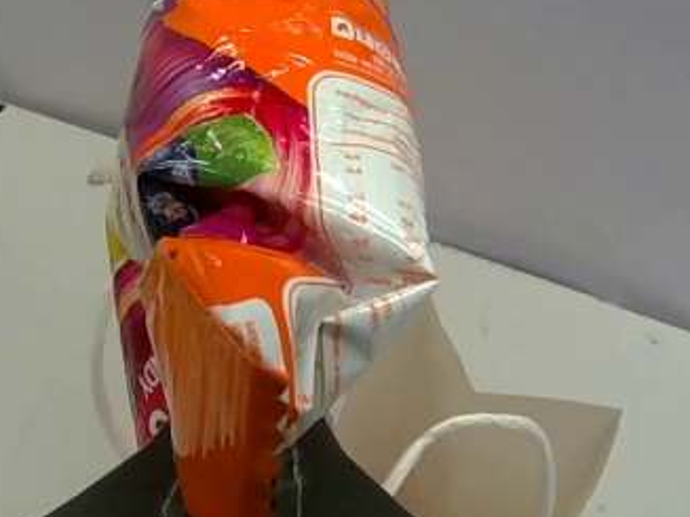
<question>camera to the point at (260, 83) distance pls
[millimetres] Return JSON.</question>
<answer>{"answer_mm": 111}</answer>
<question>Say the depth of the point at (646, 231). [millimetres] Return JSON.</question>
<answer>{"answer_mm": 638}</answer>
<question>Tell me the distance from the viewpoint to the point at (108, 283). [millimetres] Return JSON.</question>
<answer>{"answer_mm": 693}</answer>
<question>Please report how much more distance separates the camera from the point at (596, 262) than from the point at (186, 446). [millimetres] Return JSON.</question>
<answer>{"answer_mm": 590}</answer>
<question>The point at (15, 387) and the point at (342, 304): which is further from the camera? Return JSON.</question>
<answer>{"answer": "point at (15, 387)"}</answer>
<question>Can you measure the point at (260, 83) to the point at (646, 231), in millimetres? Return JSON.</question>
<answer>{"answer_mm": 578}</answer>
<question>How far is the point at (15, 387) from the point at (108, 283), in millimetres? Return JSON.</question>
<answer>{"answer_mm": 119}</answer>
